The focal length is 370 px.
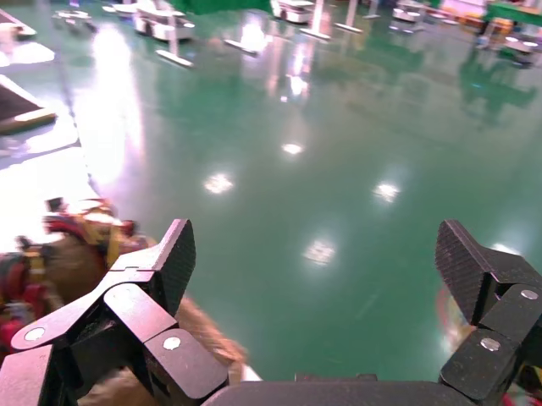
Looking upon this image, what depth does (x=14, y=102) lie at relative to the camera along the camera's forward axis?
1652mm

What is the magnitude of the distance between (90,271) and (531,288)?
457 millimetres

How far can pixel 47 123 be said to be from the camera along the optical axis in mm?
1675

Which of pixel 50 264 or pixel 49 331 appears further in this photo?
pixel 50 264

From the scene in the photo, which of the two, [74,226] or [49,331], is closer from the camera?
[49,331]

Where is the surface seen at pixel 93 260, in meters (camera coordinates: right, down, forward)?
(-0.210, 0.069, 0.448)

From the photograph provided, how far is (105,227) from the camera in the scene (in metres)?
0.448

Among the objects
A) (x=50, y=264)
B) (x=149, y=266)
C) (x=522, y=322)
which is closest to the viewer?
(x=522, y=322)

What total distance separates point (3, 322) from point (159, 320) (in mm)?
324

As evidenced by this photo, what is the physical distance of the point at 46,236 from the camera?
433 mm

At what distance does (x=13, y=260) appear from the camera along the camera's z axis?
360 mm

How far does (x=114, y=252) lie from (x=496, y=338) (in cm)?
42.9

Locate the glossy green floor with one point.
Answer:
(403, 144)

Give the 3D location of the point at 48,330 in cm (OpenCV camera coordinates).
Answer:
(-5.2, 3.0, 8.9)

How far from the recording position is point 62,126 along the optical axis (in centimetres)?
171.5

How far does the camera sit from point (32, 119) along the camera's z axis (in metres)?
1.569

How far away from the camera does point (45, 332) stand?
0.088 metres
